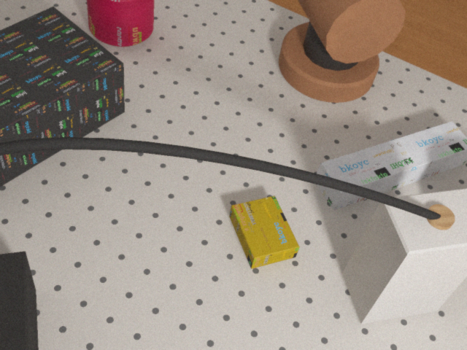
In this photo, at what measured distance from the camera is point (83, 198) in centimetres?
68.4

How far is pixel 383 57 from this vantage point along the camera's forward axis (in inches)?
35.44

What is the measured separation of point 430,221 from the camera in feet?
1.776

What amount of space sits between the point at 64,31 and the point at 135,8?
109 millimetres

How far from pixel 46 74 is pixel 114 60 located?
0.077 metres

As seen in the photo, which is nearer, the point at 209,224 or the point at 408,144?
the point at 209,224

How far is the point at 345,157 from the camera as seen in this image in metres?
0.722

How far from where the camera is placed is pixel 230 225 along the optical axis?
27.03 inches

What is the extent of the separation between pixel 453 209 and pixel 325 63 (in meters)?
0.319

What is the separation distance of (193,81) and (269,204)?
0.229 meters

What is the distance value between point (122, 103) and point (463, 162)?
43.2cm

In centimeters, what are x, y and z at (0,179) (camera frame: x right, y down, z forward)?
(-25.3, 0.4, 67.1)

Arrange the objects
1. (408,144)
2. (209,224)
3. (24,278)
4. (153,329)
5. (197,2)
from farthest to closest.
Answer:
(197,2) > (408,144) > (209,224) > (153,329) > (24,278)

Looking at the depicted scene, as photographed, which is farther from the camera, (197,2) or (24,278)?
(197,2)

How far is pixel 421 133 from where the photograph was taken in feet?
2.498

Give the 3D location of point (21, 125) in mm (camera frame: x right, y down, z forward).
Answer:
(-220, -52, 643)

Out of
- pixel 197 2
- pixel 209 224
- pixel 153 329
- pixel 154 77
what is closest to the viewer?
pixel 153 329

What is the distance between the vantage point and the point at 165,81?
2.671 feet

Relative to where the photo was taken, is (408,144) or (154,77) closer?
(408,144)

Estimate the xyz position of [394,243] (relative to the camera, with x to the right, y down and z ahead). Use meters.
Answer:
(0.141, 0.060, 0.543)

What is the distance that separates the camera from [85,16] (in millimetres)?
874

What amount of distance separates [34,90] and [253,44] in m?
0.339

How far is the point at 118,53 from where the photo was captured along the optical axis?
2.742 ft
